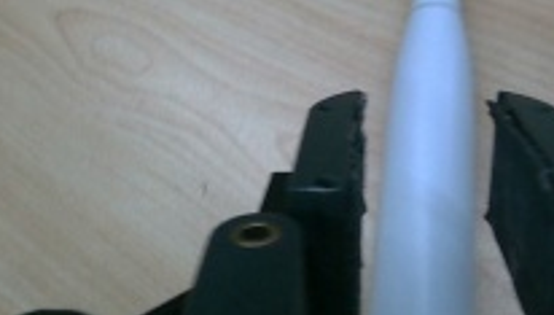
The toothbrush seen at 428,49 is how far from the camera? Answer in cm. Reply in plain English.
The photo places the toothbrush seen at 428,49 at a depth of 15.5 centimetres.

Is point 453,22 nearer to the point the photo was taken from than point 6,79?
yes

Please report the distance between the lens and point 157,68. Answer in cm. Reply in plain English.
In camera coordinates, point 157,68 has a depth of 19.9 centimetres.

